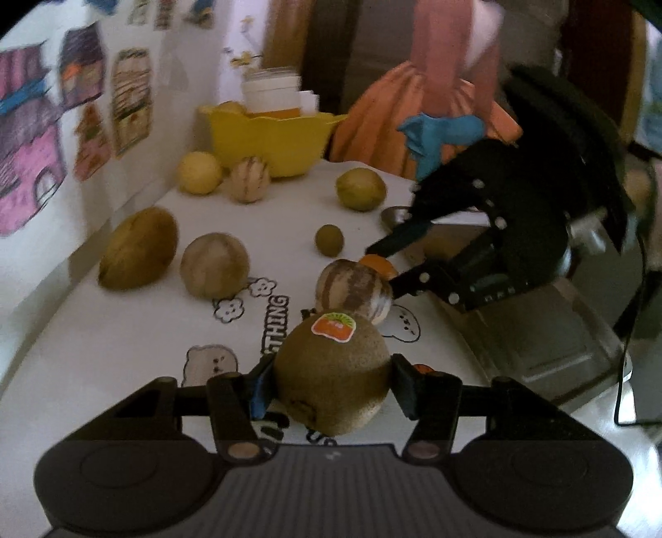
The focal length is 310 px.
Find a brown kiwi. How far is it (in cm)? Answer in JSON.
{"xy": [333, 373], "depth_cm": 12.3}
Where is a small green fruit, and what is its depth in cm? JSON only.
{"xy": [329, 239], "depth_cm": 27.3}
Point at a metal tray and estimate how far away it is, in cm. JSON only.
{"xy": [538, 331], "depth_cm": 23.9}
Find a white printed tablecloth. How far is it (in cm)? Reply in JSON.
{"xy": [124, 331], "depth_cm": 16.4}
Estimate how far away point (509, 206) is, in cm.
17.0
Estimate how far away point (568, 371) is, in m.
0.199
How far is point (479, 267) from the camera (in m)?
0.172
